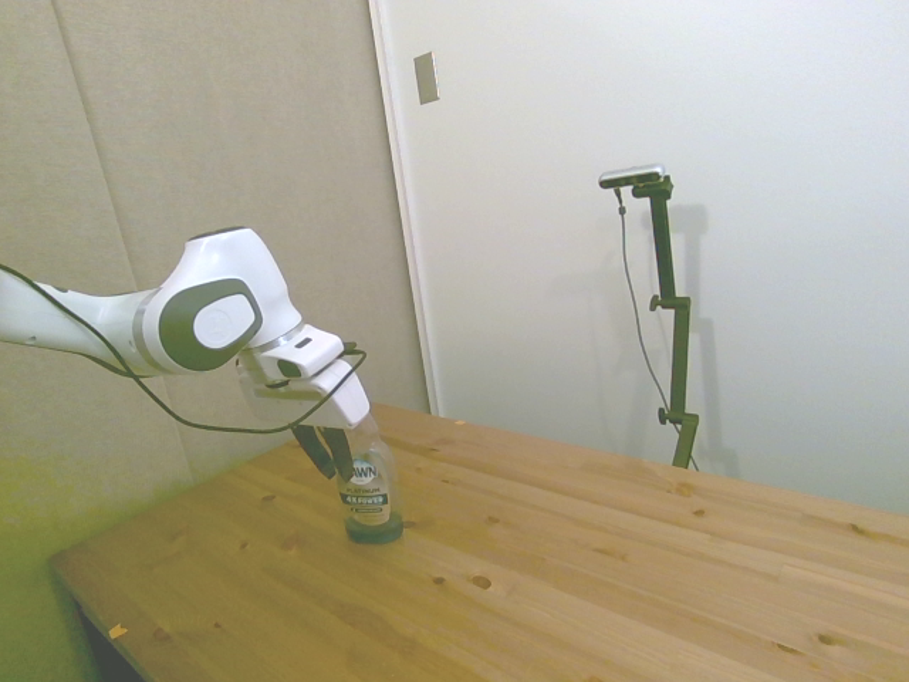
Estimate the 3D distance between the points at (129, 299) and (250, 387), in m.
0.189
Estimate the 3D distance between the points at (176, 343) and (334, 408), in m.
0.184
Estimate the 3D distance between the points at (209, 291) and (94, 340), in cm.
14.4
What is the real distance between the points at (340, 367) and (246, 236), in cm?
17.8
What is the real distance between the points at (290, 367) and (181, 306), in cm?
13.4
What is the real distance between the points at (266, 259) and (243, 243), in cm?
3.0
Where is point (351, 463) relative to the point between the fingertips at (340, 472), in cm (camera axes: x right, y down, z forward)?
1.9, -1.6, -2.1
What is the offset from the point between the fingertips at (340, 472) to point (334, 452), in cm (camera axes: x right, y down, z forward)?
0.1, -3.5, -4.1
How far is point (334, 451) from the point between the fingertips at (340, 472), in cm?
5.7
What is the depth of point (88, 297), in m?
0.585
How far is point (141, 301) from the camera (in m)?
0.572
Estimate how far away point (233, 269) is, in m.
0.599
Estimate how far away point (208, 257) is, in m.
0.587
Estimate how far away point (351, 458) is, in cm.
73.0
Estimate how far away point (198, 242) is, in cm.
59.6
